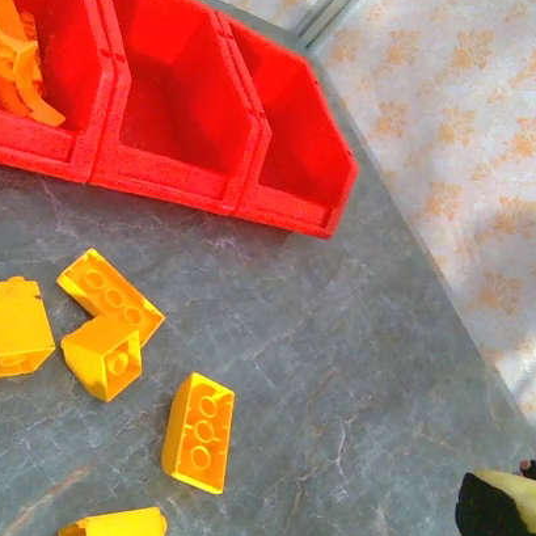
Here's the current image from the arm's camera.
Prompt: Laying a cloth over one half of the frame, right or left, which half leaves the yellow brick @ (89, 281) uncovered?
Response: right

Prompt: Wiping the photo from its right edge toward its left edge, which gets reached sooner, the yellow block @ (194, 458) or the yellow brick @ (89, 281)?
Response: the yellow block

